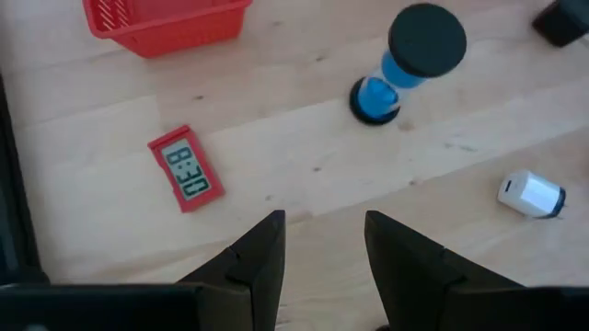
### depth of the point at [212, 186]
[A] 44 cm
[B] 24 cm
[B]

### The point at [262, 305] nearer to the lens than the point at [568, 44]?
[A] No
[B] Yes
[B]

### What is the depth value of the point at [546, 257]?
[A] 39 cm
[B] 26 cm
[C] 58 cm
[B]

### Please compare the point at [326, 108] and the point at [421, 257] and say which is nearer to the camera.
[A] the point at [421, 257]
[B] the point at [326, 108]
[A]

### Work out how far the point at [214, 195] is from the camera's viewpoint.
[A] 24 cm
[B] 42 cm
[A]

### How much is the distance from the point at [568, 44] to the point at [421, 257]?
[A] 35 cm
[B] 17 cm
[A]

